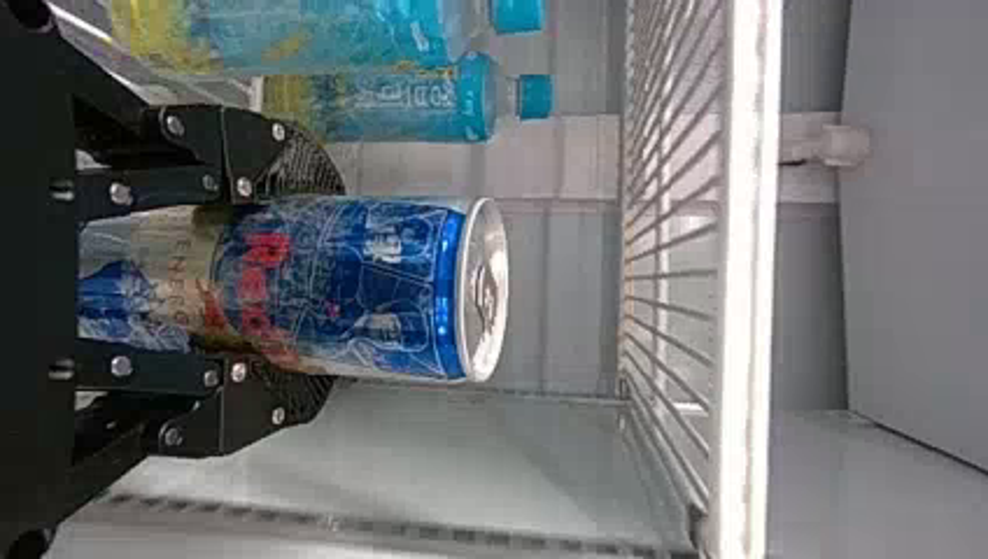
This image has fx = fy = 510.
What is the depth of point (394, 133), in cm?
36.8
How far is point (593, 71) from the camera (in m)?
0.50
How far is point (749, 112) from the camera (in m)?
0.15
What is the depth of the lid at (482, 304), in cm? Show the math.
Physical size ≈ 4.9 cm
Edges: (482, 201), (482, 380)
Apparent size = 380 - 201 = 179 px
Distance from the camera = focal length × physical size / apparent size = 510 × 4.9 / 179 = 14.0 cm
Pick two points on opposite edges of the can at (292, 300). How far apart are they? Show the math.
Physical size ≈ 4.8 cm
Edges: (292, 369), (294, 196)
Apparent size = √((294 - 292)² + (369 - 196)²) = 173 px
